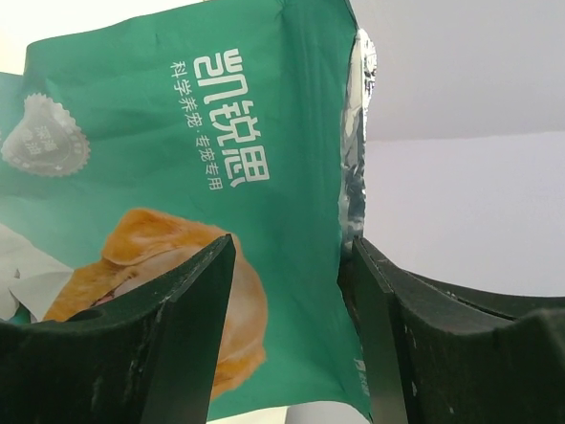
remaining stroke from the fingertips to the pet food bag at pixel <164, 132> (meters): 0.049
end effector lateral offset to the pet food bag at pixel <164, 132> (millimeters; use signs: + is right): -58
